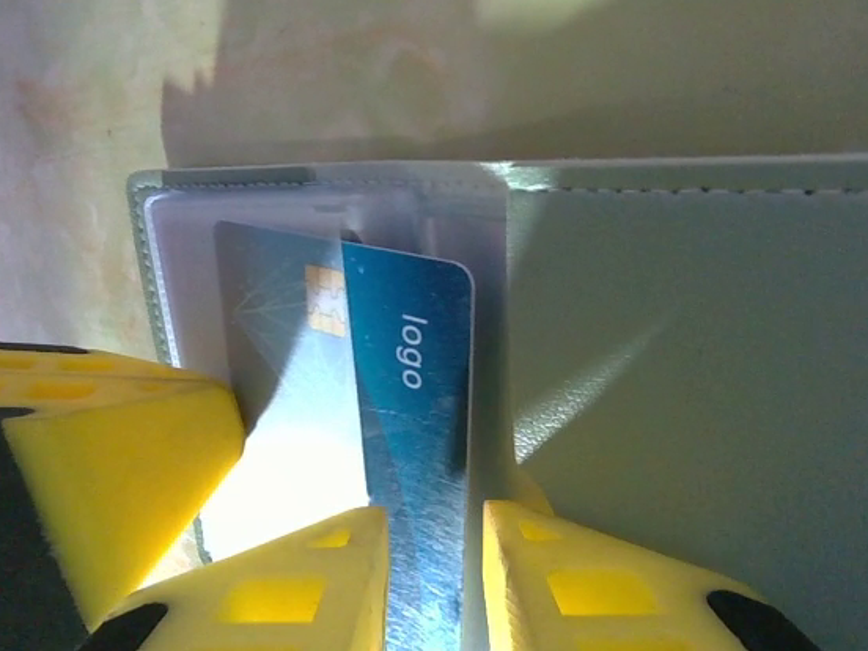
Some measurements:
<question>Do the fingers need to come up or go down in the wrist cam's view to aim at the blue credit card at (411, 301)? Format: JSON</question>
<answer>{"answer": "up"}</answer>
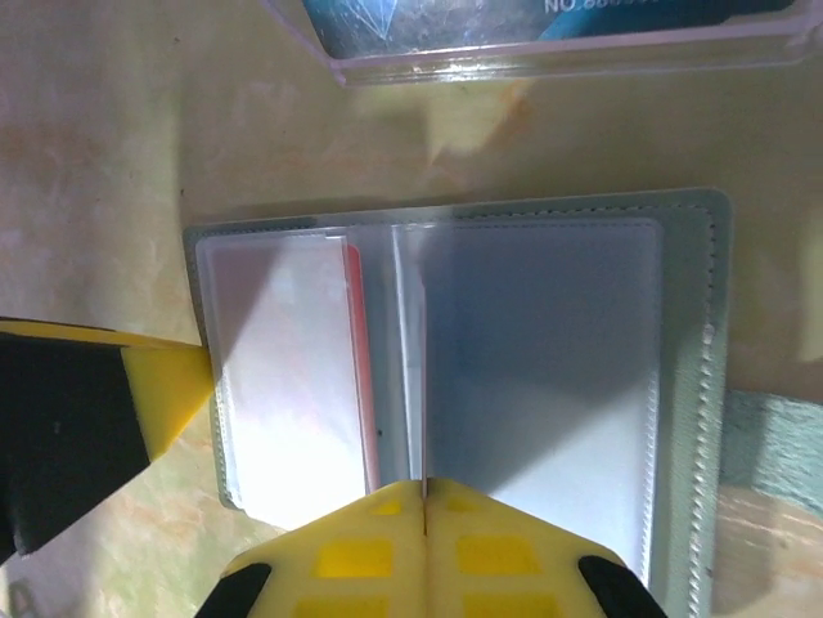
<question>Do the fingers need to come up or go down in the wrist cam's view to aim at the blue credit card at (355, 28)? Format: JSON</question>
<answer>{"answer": "up"}</answer>
